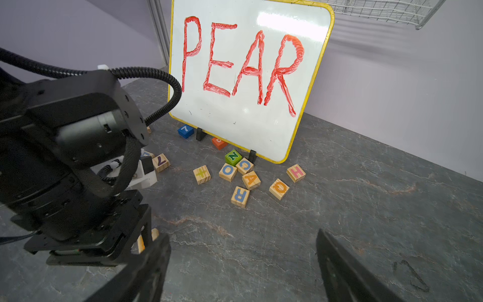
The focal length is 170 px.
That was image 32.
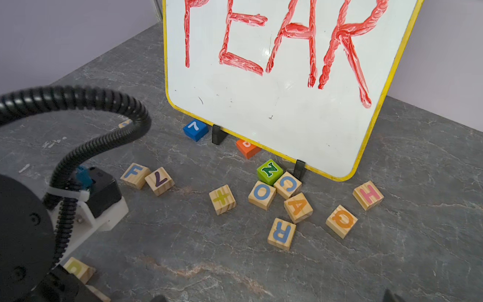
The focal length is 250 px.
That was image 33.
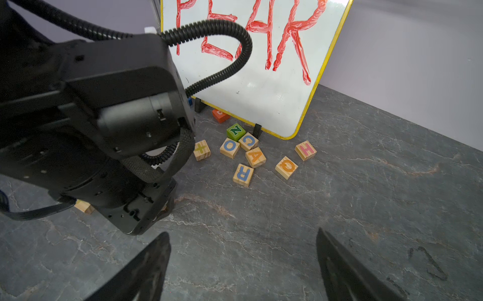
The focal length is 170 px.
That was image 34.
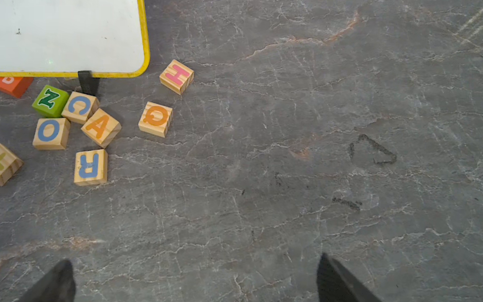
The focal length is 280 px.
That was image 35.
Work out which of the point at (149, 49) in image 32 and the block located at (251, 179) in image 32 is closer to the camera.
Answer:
The block located at (251, 179) in image 32, I think.
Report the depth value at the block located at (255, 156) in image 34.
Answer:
It's about 325mm away.
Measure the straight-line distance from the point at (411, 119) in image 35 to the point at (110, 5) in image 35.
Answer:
About 351mm.
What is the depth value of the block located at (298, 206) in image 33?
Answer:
Approximately 329mm.
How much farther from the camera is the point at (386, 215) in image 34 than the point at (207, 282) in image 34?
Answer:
Around 56mm deeper.
